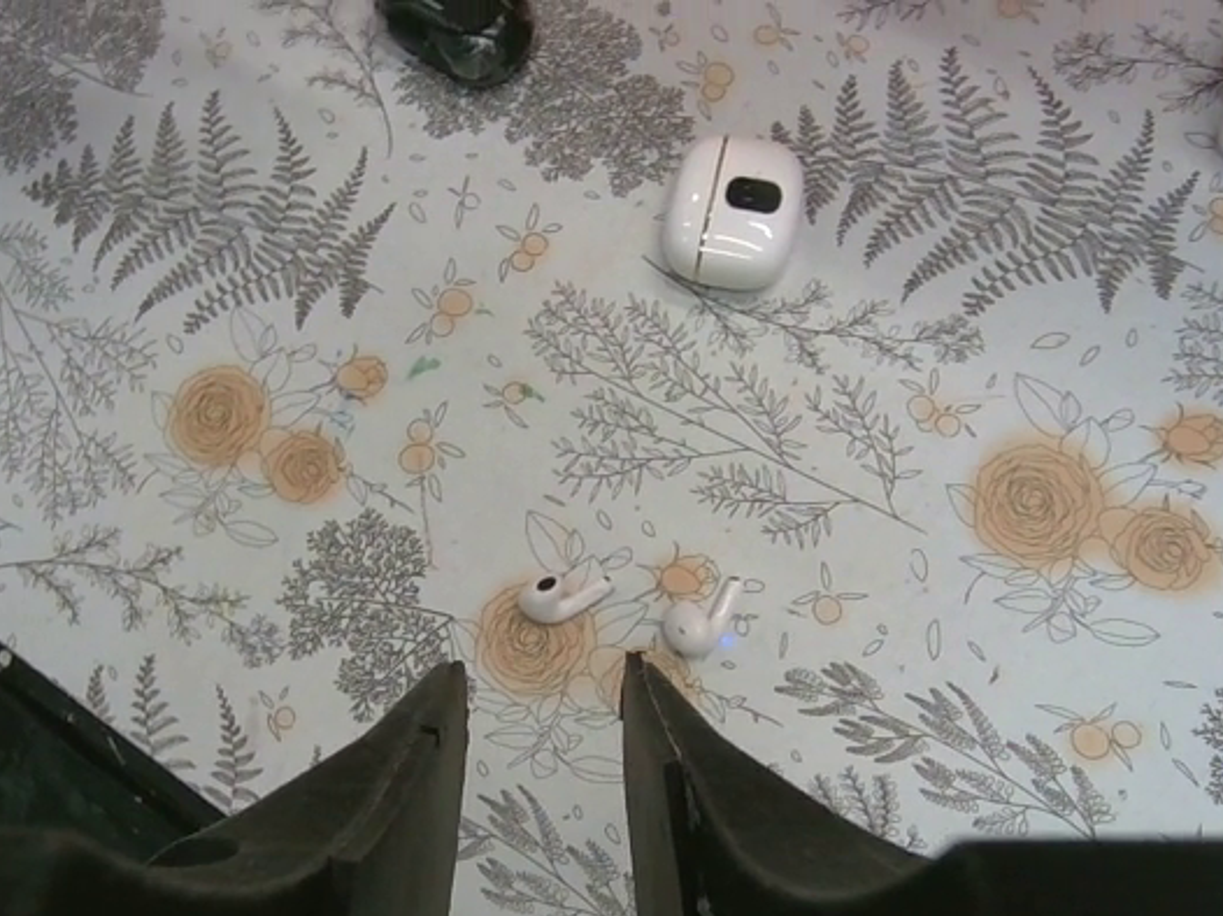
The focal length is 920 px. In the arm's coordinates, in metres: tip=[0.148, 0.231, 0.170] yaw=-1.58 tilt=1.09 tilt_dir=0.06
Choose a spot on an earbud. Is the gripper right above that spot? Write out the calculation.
Earbud: at (694, 628)
Spot straight below the gripper: (616, 728)
Gap right in the picture ≈ 0.027 m
Gap up in the picture ≈ 0.031 m
Picture right, in the arm's axes = (cos(yaw), sin(yaw)) = (cos(-1.58), sin(-1.58)) = (-0.009, -1.000)
Picture up, in the arm's axes = (-sin(yaw), cos(yaw)) = (1.000, -0.009)
Move = gap right * picture right + gap up * picture up = 0.027 * (-0.009, -1.000) + 0.031 * (1.000, -0.009) = (0.031, -0.027) m
Target = tip + move = (0.148, 0.231) + (0.031, -0.027) = (0.179, 0.204) m
Distance to move = sqrt(0.031^2 + (-0.027)^2) = 0.041 m
Lined up (within 0.02 m)? 0.041 >= 0.02, so no
